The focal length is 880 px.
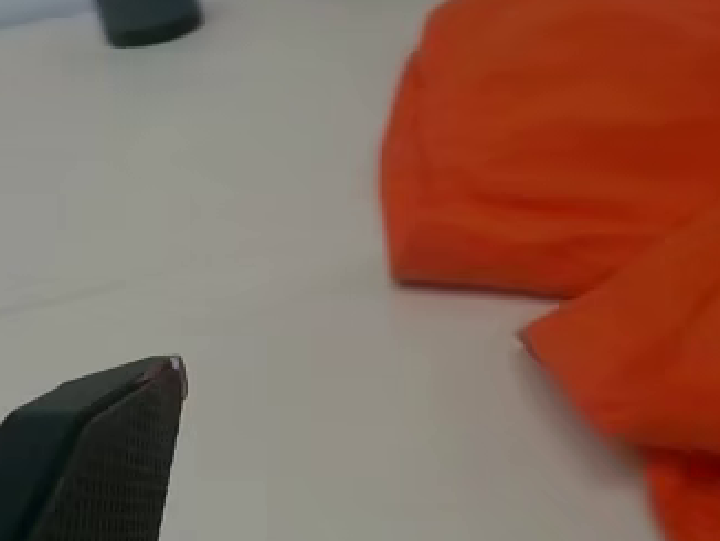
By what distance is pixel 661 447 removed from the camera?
0.198m

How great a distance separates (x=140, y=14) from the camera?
1.784ft

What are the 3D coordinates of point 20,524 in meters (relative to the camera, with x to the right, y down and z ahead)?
(-0.025, 0.019, 0.066)

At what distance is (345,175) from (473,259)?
4.04 inches

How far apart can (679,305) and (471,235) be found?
0.078 meters

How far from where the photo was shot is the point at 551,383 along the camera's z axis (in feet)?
0.780

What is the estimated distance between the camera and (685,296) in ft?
0.762

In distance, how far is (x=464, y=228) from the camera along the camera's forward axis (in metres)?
0.290

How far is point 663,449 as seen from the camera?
20.6 centimetres

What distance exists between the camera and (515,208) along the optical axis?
0.996 feet

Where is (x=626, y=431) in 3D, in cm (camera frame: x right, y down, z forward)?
(6.2, 3.8, 19.9)

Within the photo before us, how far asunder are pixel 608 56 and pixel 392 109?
0.099 meters

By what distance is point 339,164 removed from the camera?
0.377 metres

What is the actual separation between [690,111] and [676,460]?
156mm

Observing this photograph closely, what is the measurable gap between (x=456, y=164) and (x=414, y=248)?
53 mm

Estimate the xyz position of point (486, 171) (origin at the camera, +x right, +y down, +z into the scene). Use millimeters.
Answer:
(47, -36, 318)

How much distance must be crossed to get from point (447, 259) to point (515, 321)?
33 millimetres

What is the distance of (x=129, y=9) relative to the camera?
0.543 meters
